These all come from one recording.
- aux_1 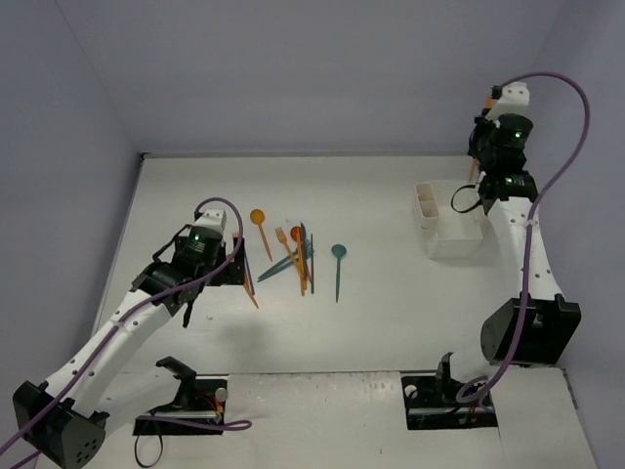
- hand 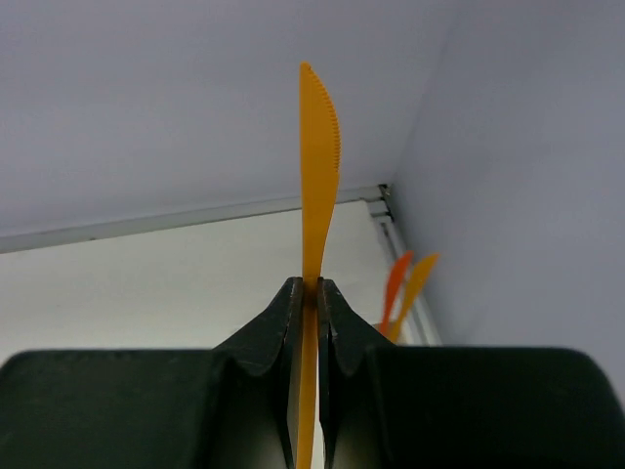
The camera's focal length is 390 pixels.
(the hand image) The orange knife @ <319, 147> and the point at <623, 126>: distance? about 9.7 inches
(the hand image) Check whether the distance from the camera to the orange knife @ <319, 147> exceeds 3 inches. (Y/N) Y
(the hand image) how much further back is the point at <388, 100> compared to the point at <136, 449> about 17.7 inches
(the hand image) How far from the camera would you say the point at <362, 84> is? about 17.6 inches
